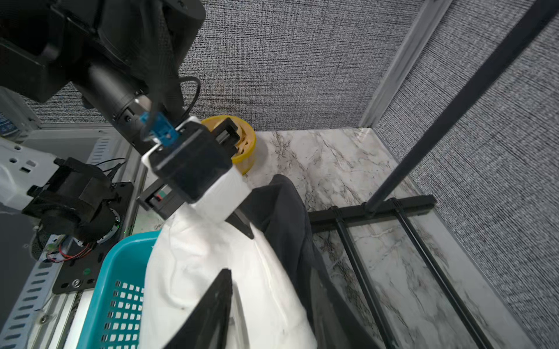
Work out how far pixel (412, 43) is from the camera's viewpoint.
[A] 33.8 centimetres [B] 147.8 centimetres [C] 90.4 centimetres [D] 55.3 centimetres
[D] 55.3 centimetres
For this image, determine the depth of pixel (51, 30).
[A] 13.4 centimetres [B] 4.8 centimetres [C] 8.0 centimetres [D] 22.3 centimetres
[A] 13.4 centimetres
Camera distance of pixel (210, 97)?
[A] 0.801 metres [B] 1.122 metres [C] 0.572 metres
[C] 0.572 metres
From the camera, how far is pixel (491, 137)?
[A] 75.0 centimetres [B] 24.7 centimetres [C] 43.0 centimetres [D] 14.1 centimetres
[C] 43.0 centimetres
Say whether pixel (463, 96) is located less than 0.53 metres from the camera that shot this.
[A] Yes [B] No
[A] Yes
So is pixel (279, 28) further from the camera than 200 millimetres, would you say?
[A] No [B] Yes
[B] Yes
